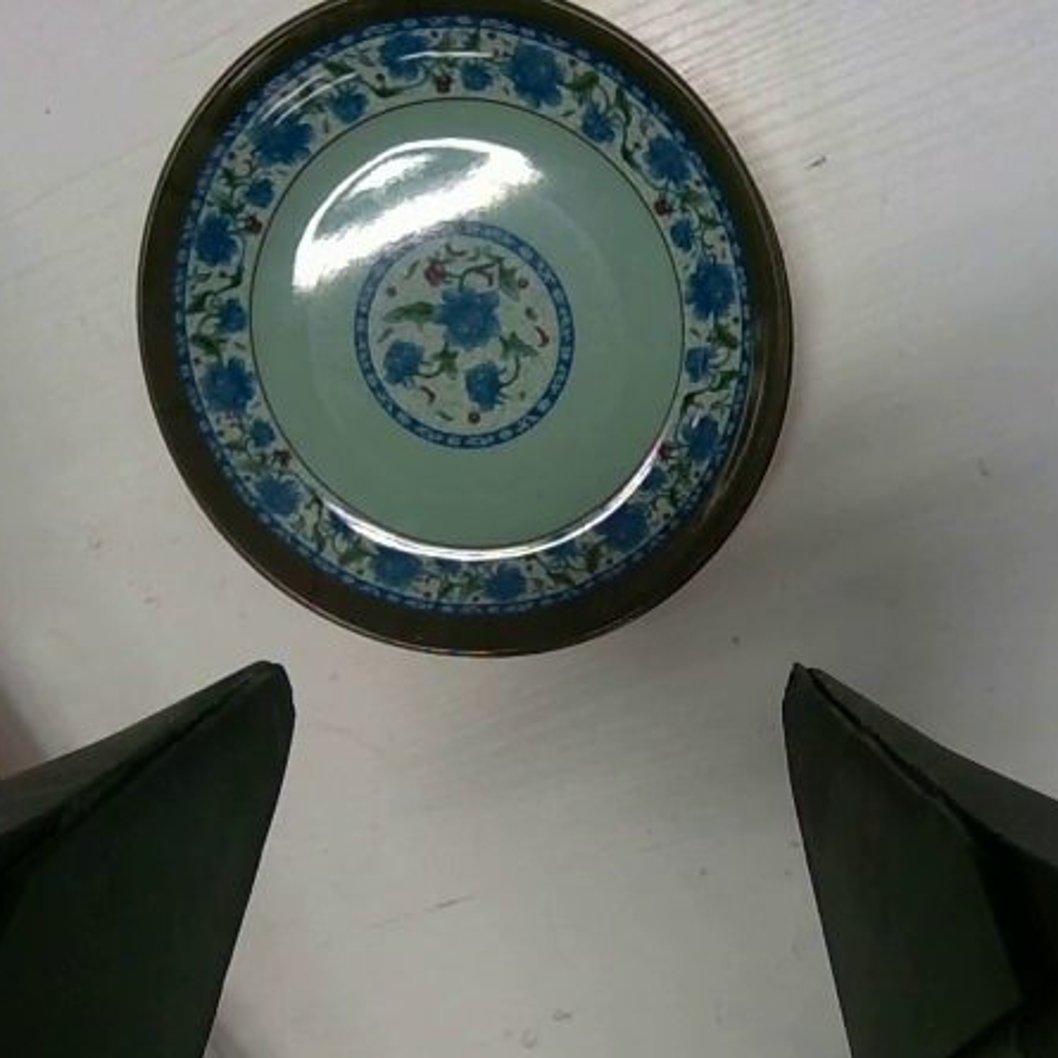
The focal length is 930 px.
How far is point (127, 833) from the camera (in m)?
0.10
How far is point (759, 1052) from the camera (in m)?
0.29
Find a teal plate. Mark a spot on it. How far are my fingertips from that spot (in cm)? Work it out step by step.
Where the fingertips would meet: pixel (536, 688), depth ~ 14.9 cm
Teal plate: pixel (467, 310), depth ~ 22.4 cm
Ahead = object depth - fingertip depth = 22.4 - 14.9 = 7.5 cm
Right of the fingertips ~ -2.0 cm
Down from the fingertips ~ -8.3 cm
Distance = sqrt(ahead**2 + right**2 + down**2) = sqrt(7.5**2 + (-2.0)**2 + (-8.3)**2) = 11.4 cm
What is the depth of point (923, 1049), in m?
0.09
